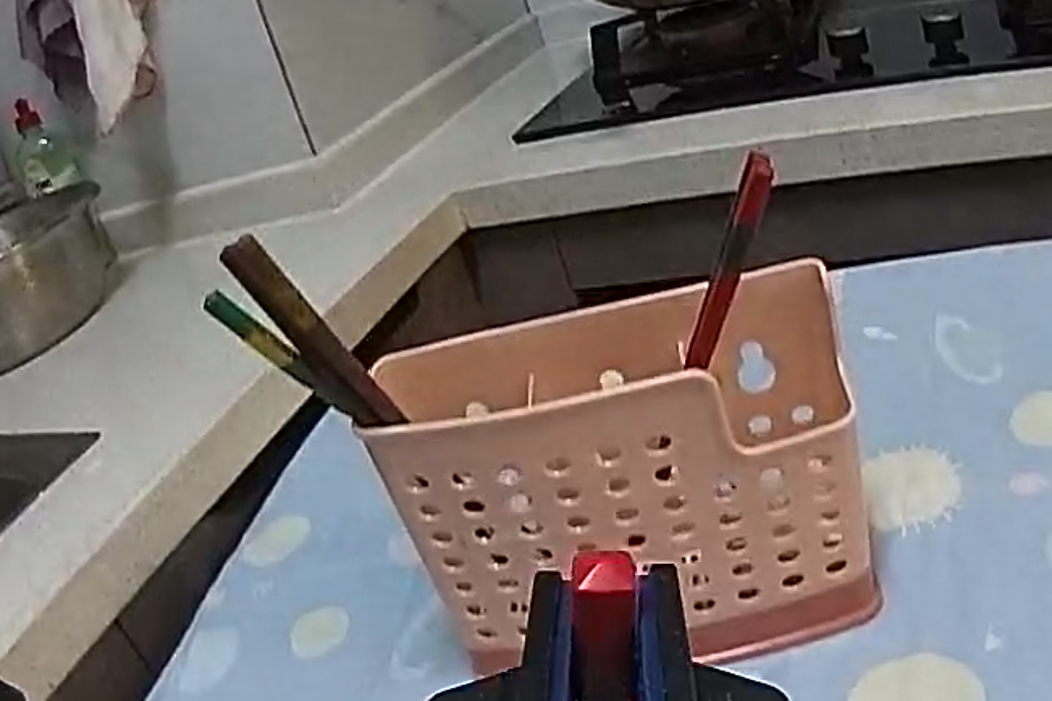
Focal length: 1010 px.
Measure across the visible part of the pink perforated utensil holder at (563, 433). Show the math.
True size ≈ 17.9 cm
Edges: (413, 539), (855, 438)
Apparent size = √((855 - 413)² + (539 - 438)²) = 453 px
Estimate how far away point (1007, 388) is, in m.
0.527
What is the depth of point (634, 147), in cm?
87.3
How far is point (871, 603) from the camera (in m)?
0.419
